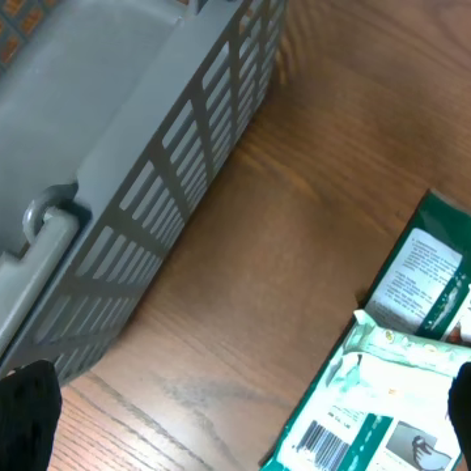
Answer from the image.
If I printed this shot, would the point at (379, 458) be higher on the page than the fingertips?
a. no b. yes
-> a
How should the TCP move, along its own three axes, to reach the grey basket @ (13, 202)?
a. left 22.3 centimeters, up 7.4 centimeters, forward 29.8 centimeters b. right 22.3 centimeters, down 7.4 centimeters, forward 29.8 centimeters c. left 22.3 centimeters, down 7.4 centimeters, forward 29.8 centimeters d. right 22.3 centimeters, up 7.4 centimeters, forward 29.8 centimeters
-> c
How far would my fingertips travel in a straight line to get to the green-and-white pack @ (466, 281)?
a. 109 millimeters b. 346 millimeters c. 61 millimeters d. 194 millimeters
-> b
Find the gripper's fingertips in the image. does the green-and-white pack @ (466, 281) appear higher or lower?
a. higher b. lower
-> a
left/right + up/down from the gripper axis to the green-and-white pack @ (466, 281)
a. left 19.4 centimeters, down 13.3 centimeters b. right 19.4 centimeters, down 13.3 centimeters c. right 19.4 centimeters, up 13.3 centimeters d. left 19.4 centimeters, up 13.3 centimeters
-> b
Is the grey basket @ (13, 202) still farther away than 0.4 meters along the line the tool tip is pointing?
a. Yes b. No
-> b
